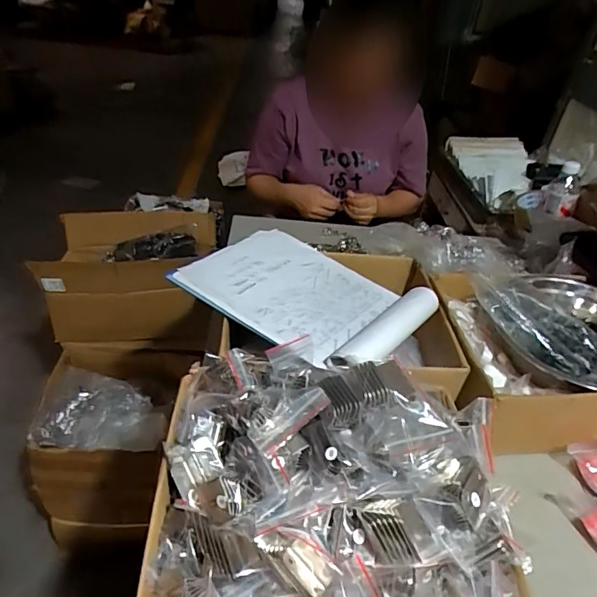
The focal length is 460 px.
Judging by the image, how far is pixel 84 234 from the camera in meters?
1.396

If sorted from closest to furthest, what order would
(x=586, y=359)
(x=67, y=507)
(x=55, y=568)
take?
(x=586, y=359) < (x=67, y=507) < (x=55, y=568)

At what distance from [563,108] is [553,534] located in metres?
1.193

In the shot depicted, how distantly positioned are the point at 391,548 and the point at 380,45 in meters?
0.766

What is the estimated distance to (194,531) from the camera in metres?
0.385

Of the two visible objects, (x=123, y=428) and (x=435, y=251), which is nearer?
(x=435, y=251)

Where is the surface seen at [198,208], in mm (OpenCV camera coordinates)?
(-323, -292, 1491)

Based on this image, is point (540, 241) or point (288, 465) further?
point (540, 241)

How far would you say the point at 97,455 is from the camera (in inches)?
37.91

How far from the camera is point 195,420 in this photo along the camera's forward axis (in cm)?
45.9

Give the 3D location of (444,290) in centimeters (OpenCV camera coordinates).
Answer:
(22.4, -1.2, 70.5)

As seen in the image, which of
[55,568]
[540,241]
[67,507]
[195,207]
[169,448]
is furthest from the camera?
[195,207]

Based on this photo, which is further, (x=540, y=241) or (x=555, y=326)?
(x=540, y=241)

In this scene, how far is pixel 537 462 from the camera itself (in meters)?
0.605

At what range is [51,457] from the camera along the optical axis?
96.6cm

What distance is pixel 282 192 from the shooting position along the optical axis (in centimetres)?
116.7

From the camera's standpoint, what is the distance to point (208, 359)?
52.4 centimetres

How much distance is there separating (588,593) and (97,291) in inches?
43.57

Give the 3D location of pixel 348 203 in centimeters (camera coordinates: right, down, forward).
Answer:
(11.1, -21.0, 102.2)

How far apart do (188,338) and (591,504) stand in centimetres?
95.1

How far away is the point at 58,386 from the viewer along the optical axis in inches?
41.71

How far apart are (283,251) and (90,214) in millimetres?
897

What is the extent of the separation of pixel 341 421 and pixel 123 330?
99.8cm
